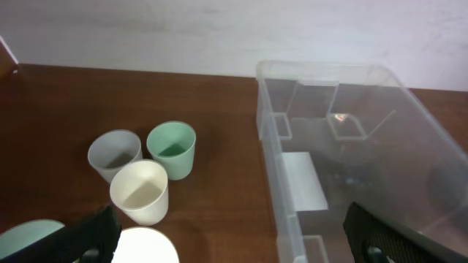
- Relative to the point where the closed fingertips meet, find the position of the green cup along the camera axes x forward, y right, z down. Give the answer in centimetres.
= [32.8, -11.1, -2.1]
